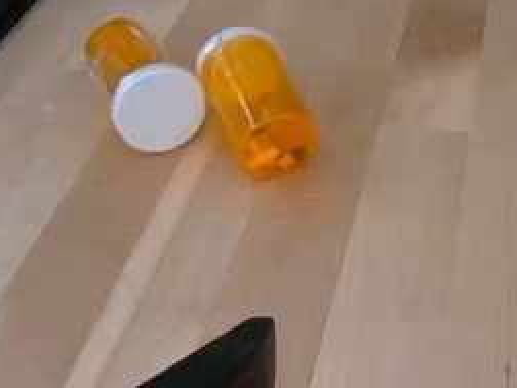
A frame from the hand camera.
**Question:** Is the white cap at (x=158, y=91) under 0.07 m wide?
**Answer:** Yes

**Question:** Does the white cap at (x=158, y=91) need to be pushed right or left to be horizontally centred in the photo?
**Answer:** Right

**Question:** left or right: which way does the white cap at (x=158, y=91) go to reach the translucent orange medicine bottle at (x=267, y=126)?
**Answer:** Right

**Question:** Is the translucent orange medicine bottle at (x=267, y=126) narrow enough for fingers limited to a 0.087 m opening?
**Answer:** Yes

